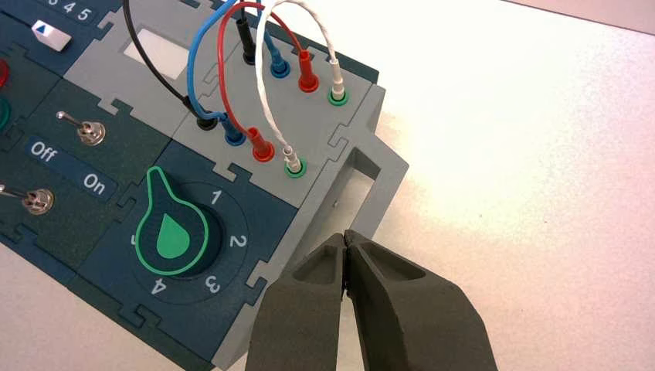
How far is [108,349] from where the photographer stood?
10.52 inches

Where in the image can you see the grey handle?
(370, 182)

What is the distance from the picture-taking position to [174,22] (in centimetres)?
24.2

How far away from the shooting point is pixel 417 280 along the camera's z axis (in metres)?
0.087

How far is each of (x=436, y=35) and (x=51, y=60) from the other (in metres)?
0.331

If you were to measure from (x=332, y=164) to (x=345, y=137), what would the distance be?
0.020 m

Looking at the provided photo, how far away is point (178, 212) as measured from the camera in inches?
7.40

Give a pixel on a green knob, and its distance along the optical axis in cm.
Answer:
(171, 231), 18.2 cm

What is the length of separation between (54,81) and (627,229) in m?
0.465

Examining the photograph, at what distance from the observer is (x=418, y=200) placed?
0.949ft

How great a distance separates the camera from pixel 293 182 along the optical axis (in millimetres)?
208

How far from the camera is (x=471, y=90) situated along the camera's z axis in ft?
1.028

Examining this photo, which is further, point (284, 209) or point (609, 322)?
point (609, 322)

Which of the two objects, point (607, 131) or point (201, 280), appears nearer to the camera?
point (201, 280)

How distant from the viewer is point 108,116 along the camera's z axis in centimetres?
22.4

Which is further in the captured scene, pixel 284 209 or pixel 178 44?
pixel 178 44

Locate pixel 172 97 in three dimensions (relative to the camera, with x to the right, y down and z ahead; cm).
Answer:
(-10.6, -6.0, 22.6)

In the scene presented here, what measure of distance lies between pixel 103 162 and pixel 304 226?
14.1 cm

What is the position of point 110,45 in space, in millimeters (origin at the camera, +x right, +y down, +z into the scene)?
(-158, -102, 239)
